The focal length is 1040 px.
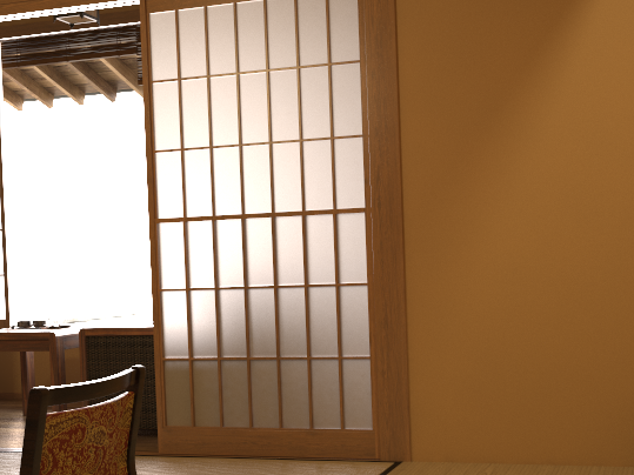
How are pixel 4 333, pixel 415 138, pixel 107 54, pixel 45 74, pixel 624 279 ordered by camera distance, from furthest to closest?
pixel 45 74 → pixel 107 54 → pixel 4 333 → pixel 415 138 → pixel 624 279

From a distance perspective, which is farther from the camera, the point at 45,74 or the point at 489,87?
the point at 45,74

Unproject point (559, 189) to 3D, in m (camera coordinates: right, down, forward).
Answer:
(0.90, -0.18, 3.90)

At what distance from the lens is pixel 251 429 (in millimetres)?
4309

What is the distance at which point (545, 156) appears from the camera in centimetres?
391

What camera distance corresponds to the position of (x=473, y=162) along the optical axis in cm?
400

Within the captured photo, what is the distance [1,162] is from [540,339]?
13.3 ft

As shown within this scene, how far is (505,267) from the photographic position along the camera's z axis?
396cm

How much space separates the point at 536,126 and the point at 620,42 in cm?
42

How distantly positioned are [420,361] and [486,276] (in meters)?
0.42

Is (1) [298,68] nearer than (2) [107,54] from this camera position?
Yes

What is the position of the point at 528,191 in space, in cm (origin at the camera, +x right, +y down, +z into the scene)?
(80, -17, 393)

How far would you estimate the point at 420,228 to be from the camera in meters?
4.07

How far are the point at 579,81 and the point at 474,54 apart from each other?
408 millimetres

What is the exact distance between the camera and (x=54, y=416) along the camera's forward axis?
2.33 meters

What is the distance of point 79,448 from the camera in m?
2.42

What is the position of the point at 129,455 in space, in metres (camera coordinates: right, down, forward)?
(-0.49, 0.57, 2.69)

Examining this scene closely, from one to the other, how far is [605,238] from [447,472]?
1043 mm

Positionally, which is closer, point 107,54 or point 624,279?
point 624,279

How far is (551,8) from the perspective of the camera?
3914 millimetres

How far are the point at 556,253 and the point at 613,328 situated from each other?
0.35 meters

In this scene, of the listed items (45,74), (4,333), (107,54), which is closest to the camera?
(4,333)

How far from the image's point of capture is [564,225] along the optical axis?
3888 millimetres
